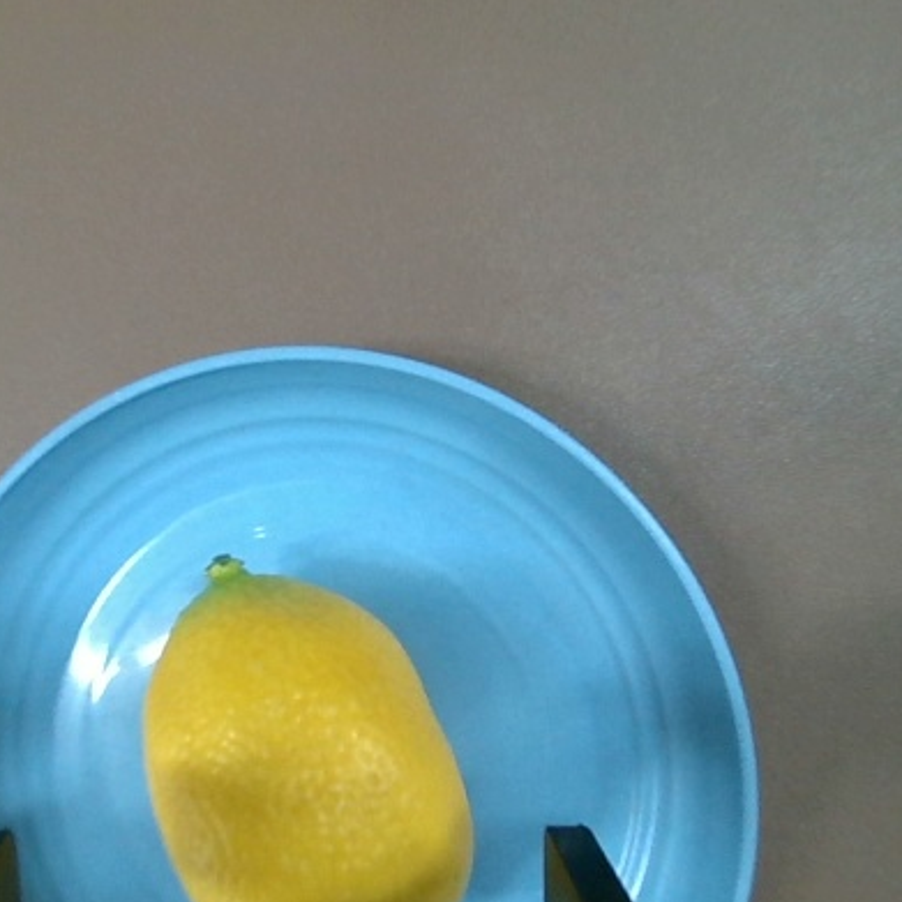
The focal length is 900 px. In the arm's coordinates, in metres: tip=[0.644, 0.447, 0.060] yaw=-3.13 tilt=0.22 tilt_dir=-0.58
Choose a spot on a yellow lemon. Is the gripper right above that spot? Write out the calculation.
Yellow lemon: at (303, 780)
Going straight down, the gripper lands at: (283, 840)
Error right in the image ≈ 0.007 m
Error up in the image ≈ 0.015 m
Image right, in the arm's axes = (cos(yaw), sin(yaw)) = (cos(-3.13), sin(-3.13)) = (-1.000, -0.012)
Image up, in the arm's axes = (-sin(yaw), cos(yaw)) = (0.012, -1.000)
Move = error right * image right + error up * image up = 0.007 * (-1.000, -0.012) + 0.015 * (0.012, -1.000) = (-0.007, -0.015) m
New position = tip + move = (0.644, 0.447) + (-0.007, -0.015) = (0.637, 0.432) m
Distance to move = sqrt((-0.007)^2 + (-0.015)^2) = 0.017 m
Lined up (within 0.02 m)? 0.017 < 0.02, so yes
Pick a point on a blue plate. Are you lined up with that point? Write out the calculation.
Blue plate: at (614, 628)
Going straight down, the gripper lands at: (283, 840)
Error right in the image ≈ 0.064 m
Error up in the image ≈ 0.034 m
Image right, in the arm's axes = (cos(yaw), sin(yaw)) = (cos(-3.13), sin(-3.13)) = (-1.000, -0.012)
Image up, in the arm's axes = (-sin(yaw), cos(yaw)) = (0.012, -1.000)
Move = error right * image right + error up * image up = 0.064 * (-1.000, -0.012) + 0.034 * (0.012, -1.000) = (-0.064, -0.035) m
New position = tip + move = (0.644, 0.447) + (-0.064, -0.035) = (0.580, 0.412) m
Distance to move = sqrt((-0.064)^2 + (-0.035)^2) = 0.073 m
Lined up (within 0.02 m)? 0.073 >= 0.02, so no
